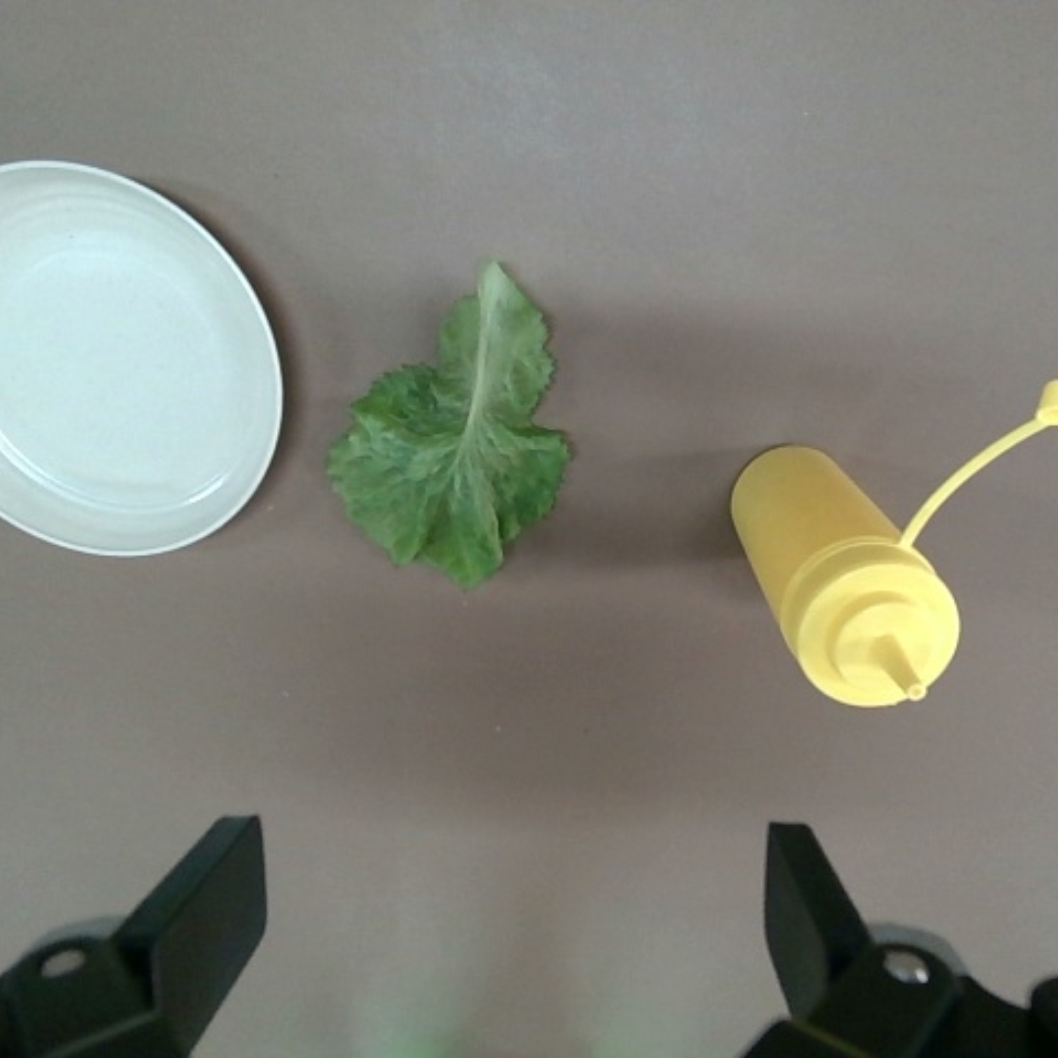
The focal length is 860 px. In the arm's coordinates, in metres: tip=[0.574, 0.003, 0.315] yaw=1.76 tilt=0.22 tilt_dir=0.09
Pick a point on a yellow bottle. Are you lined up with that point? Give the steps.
Yellow bottle: at (867, 616)
Spot straight below the gripper: (565, 453)
Gap right in the picture: about 0.114 m
Gap up in the picture: about -0.023 m
Picture right, in the arm's axes = (cos(yaw), sin(yaw)) = (cos(1.76), sin(1.76)) = (-0.188, 0.982)
Picture up, in the arm's axes = (-sin(yaw), cos(yaw)) = (-0.982, -0.188)
Move = gap right * picture right + gap up * picture up = 0.114 * (-0.188, 0.982) + (-0.023) * (-0.982, -0.188) = (0.001, 0.116) m
Target = tip + move = (0.574, 0.003) + (0.001, 0.116) = (0.575, 0.119) m
Distance to move = sqrt(0.001^2 + 0.116^2) = 0.116 m
Lined up (within 0.02 m)? 0.116 >= 0.02, so no
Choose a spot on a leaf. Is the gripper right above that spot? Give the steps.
Leaf: at (446, 468)
Spot straight below the gripper: (565, 453)
Gap right in the picture: about -0.063 m
Gap up in the picture: about -0.005 m
Picture right, in the arm's axes = (cos(yaw), sin(yaw)) = (cos(1.76), sin(1.76)) = (-0.188, 0.982)
Picture up, in the arm's axes = (-sin(yaw), cos(yaw)) = (-0.982, -0.188)
Move = gap right * picture right + gap up * picture up = -0.063 * (-0.188, 0.982) + (-0.005) * (-0.982, -0.188) = (0.017, -0.061) m
Target = tip + move = (0.574, 0.003) + (0.017, -0.061) = (0.591, -0.058) m
Distance to move = sqrt(0.017^2 + (-0.061)^2) = 0.063 m
Lined up (within 0.02 m)? 0.063 >= 0.02, so no
